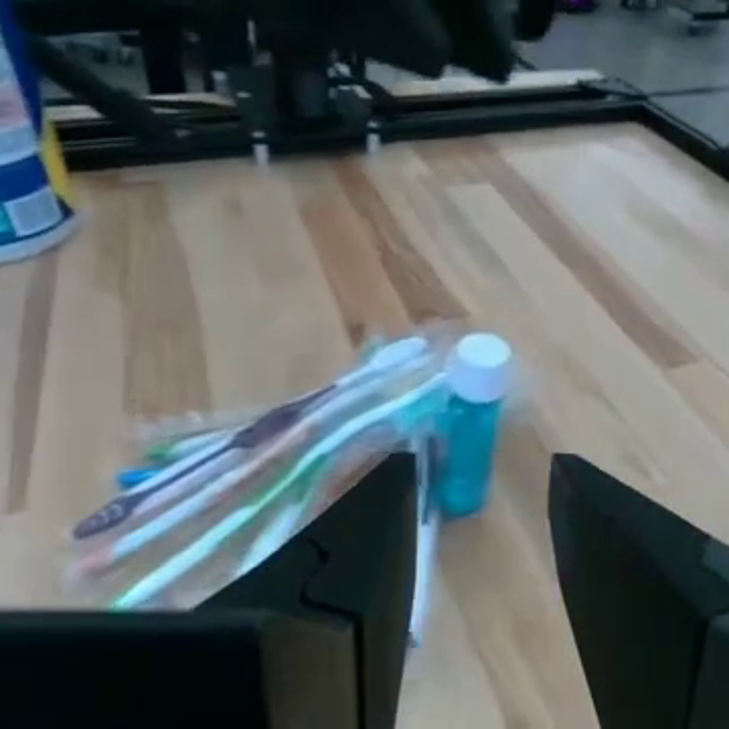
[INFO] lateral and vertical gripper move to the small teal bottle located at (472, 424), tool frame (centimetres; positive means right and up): [1.1, -6.6]
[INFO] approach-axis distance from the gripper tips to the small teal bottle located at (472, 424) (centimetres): 16.1
